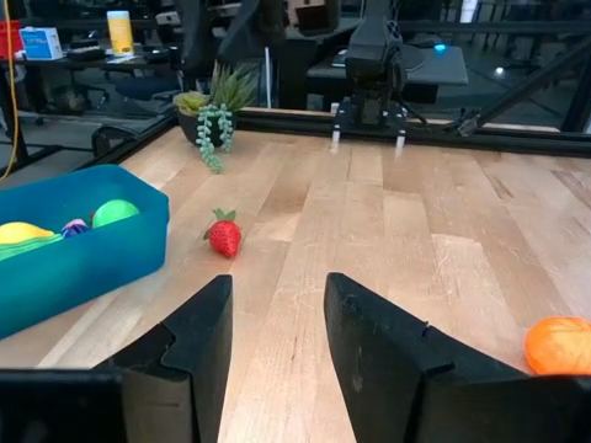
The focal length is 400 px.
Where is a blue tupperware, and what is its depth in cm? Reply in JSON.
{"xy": [4, 297], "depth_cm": 28.0}
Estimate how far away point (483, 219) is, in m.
0.44
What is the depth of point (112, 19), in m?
2.06
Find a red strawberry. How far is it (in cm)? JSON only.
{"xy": [223, 234], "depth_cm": 37.8}
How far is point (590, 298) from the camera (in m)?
0.33
